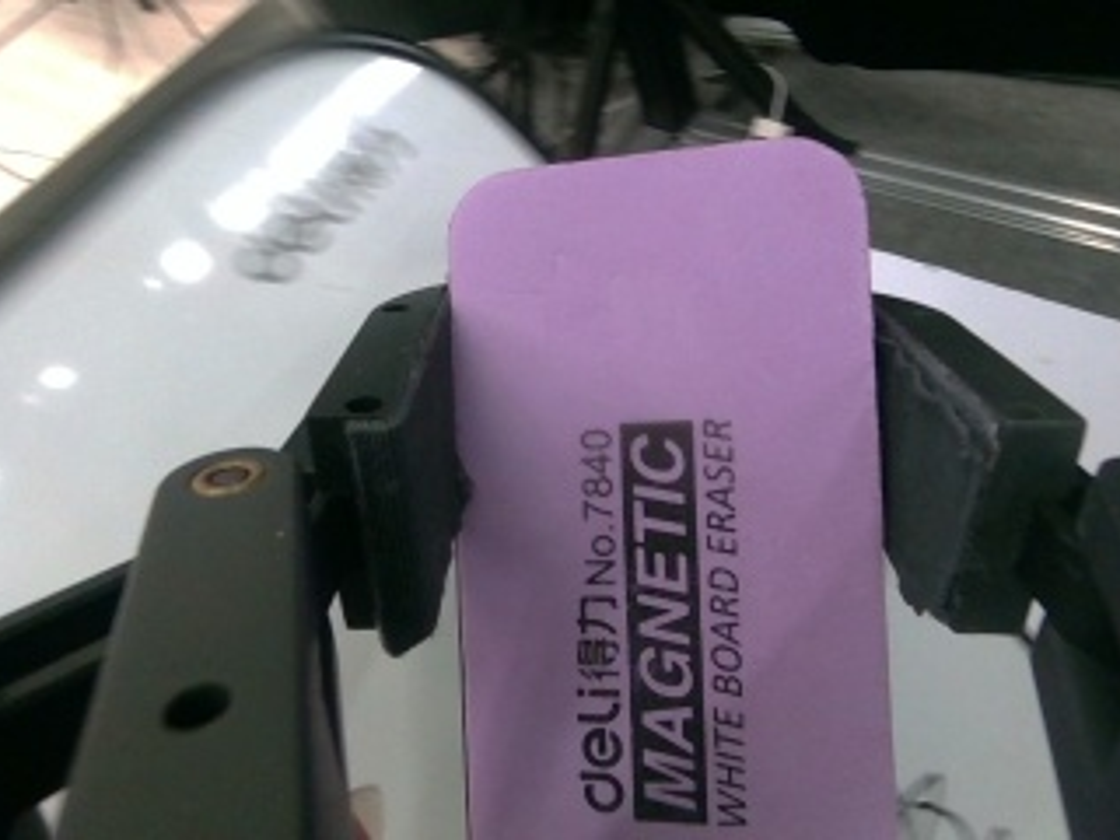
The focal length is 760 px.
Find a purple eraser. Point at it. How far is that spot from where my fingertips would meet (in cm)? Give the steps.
Where the fingertips would meet: pixel (639, 387), depth: about 10.8 cm
Purple eraser: pixel (670, 554), depth: about 9.8 cm
Ahead = object depth - fingertip depth = 9.8 - 10.8 = -1.0 cm
Right of the fingertips: about 0.4 cm
Down from the fingertips: about 2.2 cm
Distance = sqrt(ahead^2 + right^2 + down^2) = sqrt((-1.0)^2 + 0.4^2 + 2.2^2) = 2.4 cm
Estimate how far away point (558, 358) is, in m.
0.098
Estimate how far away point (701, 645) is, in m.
0.097
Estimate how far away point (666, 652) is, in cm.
9.7
